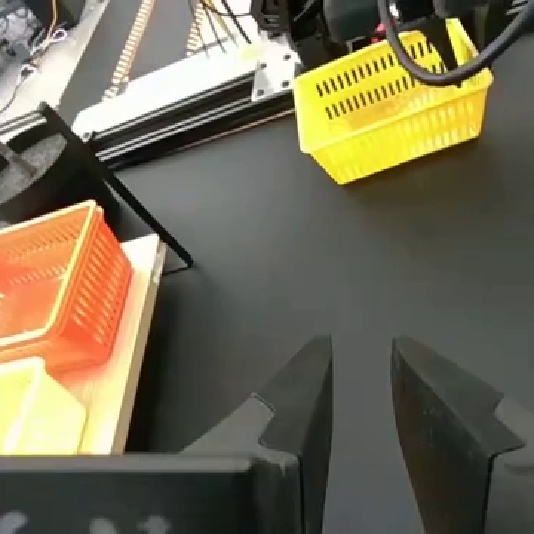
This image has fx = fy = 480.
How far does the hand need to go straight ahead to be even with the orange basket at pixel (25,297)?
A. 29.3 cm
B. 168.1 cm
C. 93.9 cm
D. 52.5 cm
A
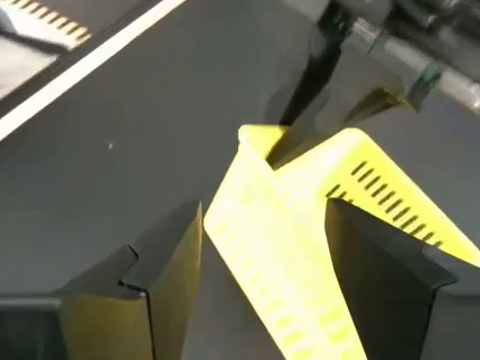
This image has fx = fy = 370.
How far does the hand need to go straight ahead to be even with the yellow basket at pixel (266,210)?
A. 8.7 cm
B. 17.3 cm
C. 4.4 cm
C
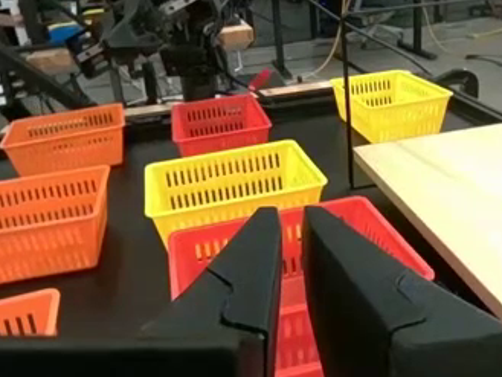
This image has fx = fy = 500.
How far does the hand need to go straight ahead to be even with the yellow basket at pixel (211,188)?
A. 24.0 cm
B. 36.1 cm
B
